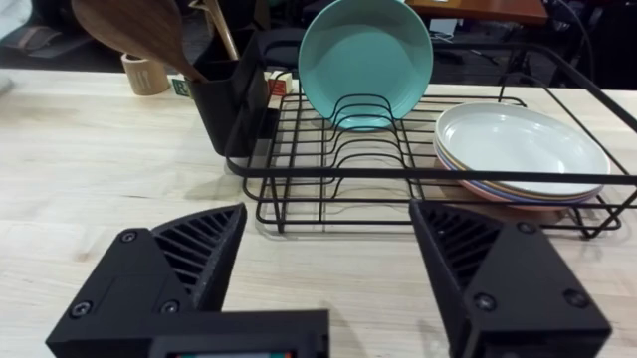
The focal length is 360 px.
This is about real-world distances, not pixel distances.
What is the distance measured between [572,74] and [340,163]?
12.47 inches

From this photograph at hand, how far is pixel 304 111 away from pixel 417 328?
0.357m

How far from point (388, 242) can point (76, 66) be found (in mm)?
1312

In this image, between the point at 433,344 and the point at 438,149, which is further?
the point at 438,149

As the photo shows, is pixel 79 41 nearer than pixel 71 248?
No

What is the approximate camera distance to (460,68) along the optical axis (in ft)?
9.011

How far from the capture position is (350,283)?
33.0 cm

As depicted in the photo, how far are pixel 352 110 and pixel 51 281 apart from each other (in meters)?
0.389

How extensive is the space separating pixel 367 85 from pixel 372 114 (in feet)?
0.138

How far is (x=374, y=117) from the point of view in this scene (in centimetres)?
51.1

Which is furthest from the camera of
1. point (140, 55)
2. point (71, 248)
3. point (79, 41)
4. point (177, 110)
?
point (79, 41)

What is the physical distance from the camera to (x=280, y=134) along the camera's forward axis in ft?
1.670

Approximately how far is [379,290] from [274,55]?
175.6 centimetres

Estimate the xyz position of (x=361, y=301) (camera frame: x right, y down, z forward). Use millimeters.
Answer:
(34, 111, 316)

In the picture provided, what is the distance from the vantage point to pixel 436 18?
140.2 centimetres

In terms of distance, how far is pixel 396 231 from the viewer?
377mm

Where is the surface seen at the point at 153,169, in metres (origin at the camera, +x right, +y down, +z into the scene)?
(-0.211, -0.005, 0.453)

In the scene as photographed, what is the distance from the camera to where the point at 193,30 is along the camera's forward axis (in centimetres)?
277.5

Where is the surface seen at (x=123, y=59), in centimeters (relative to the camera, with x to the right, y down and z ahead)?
(-31.5, -18.2, 57.6)

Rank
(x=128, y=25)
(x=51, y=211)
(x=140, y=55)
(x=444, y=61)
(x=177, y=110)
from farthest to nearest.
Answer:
(x=444, y=61) → (x=177, y=110) → (x=51, y=211) → (x=140, y=55) → (x=128, y=25)

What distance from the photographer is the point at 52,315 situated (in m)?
0.306

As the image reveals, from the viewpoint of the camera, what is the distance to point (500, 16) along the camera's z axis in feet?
4.361

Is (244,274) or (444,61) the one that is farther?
(444,61)
